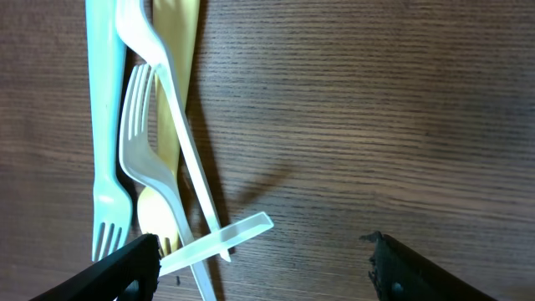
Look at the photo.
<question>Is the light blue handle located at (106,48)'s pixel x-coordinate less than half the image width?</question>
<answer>yes</answer>
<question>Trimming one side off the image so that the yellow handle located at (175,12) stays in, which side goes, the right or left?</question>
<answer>right</answer>
